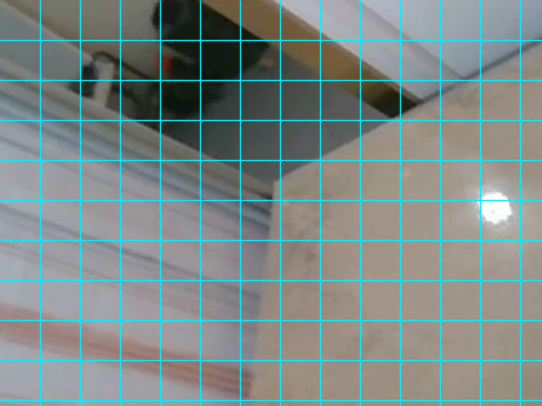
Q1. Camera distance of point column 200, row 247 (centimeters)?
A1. 92.4

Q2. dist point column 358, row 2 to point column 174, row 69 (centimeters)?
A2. 252.4

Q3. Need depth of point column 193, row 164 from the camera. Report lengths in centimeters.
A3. 93.1

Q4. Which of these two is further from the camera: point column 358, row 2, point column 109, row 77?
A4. point column 109, row 77

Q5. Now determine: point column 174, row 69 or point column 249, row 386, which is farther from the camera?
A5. point column 174, row 69

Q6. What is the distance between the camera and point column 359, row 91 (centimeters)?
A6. 87.5

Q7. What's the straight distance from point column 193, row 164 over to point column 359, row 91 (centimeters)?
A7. 23.1

